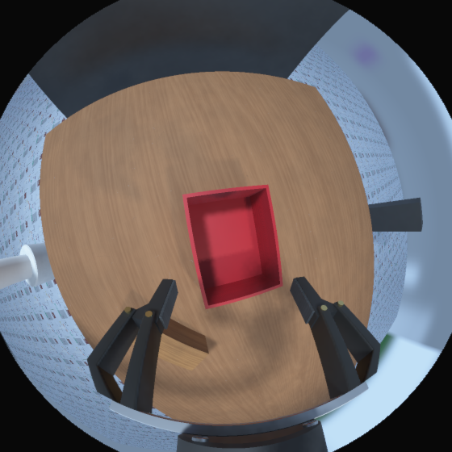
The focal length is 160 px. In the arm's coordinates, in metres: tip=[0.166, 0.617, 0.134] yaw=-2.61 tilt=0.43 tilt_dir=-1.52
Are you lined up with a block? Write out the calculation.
Block: pixel (182, 345)
Where the gripper would land: (213, 260)
Gap right in the image ≈ -0.052 m
Gap up in the image ≈ -0.117 m
Image right, in the arm's axes = (cos(yaw), sin(yaw)) = (cos(-2.61), sin(-2.61)) = (-0.862, -0.507)
Image up, in the arm's axes = (-sin(yaw), cos(yaw)) = (0.507, -0.862)
Move = gap right · image right + gap up · image up = -0.052 · (-0.862, -0.507) + (-0.117) · (0.507, -0.862) = (-0.014, 0.127) m
Goal = tip + move = (0.166, 0.617) + (-0.014, 0.127) = (0.152, 0.744) m
Length of the move = √((-0.014)² + 0.127²) = 0.128 m
Lined up (within 0.02 m)? 0.128 ≥ 0.02, so no
